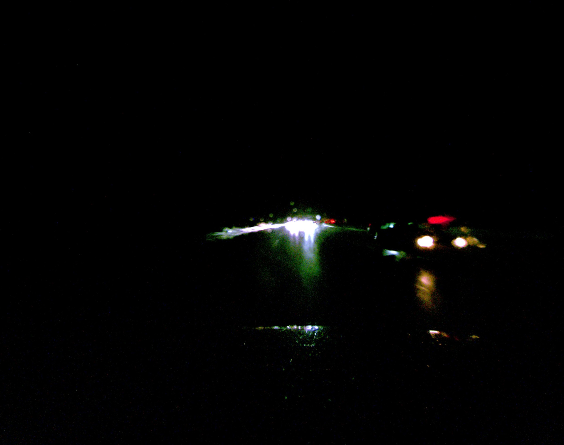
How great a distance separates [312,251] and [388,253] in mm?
3948

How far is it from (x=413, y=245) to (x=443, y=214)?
54.4 meters

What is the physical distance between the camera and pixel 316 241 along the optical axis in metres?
16.6

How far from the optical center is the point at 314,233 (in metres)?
27.6

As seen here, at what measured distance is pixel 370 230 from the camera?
436 inches

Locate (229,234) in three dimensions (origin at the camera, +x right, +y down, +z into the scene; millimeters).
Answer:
(-5115, 991, 18961)

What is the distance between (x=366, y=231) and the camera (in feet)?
36.8

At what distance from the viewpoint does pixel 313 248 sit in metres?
12.3

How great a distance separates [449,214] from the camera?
4923cm

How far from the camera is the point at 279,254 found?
1029 cm

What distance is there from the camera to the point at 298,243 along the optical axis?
1546cm

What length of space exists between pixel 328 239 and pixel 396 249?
941cm

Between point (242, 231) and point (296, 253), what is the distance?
576 inches

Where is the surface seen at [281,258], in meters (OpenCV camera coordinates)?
(-0.10, 1.58, 9.35)

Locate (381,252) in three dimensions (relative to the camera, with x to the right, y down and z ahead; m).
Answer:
(4.68, 1.33, 9.39)

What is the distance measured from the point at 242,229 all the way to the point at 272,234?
440 cm

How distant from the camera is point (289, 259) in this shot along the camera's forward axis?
9006mm
